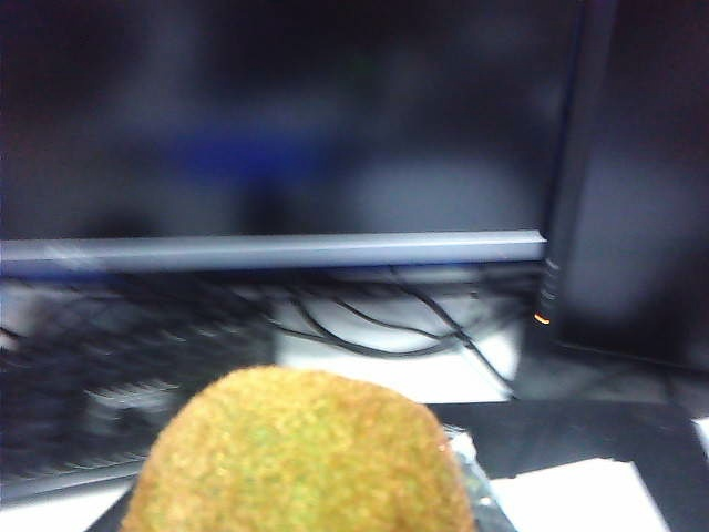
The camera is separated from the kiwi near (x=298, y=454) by 0.062 m.
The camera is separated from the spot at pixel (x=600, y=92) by 0.267 m.
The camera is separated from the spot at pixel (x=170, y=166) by 0.294 m.
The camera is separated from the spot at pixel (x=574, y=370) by 0.408 m.
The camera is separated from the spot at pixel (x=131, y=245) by 0.322 m.
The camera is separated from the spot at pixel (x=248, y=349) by 0.404 m.
